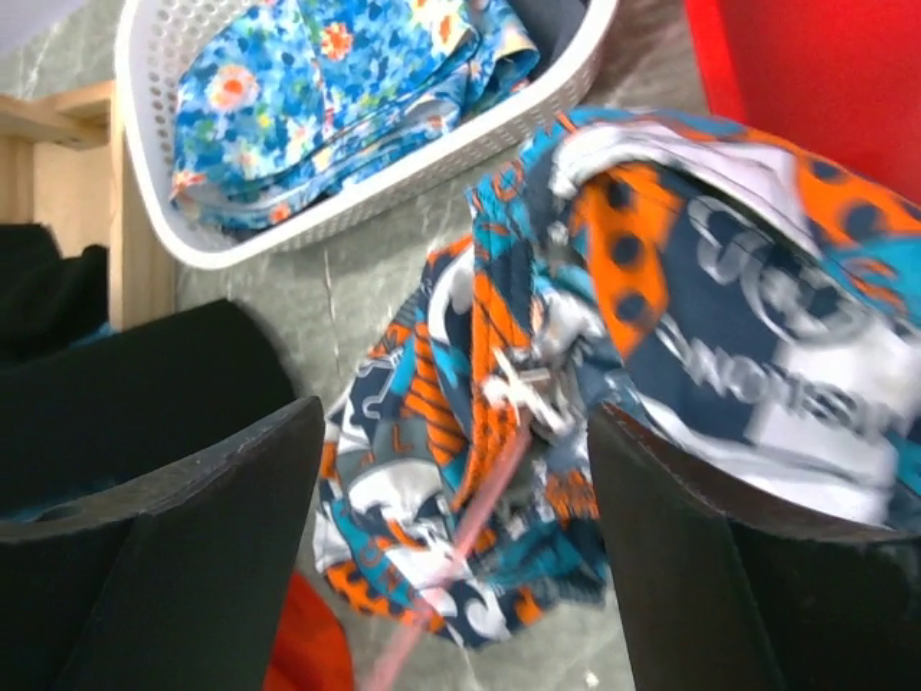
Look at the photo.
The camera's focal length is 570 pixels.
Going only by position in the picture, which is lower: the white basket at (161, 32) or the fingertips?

the fingertips

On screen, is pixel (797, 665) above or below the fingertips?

below

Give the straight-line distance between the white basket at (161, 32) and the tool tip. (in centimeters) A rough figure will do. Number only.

45

